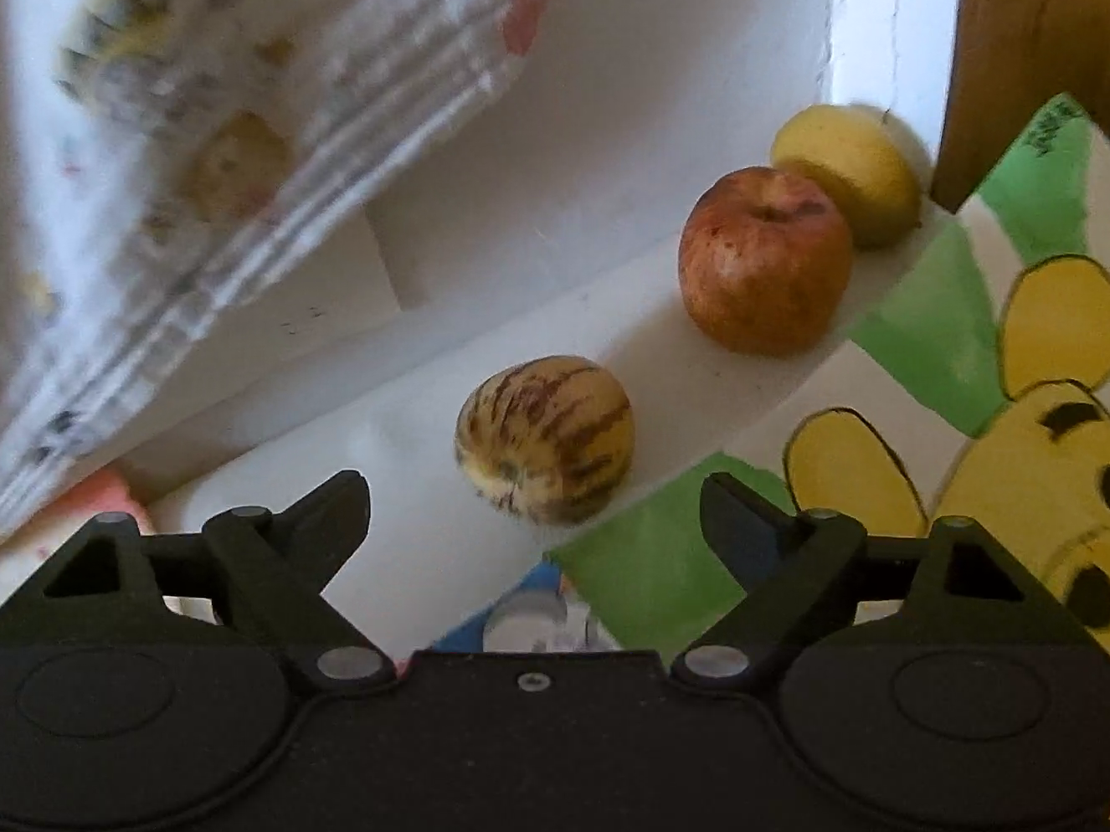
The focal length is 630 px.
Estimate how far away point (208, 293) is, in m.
0.161
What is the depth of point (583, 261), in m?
0.250
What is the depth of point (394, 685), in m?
0.053
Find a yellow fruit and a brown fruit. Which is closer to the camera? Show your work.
Yellow fruit: pixel (543, 440), depth ≈ 16.2 cm
Brown fruit: pixel (767, 248), depth ≈ 18.8 cm
Depths: 16.2 < 18.8
Closer: yellow fruit
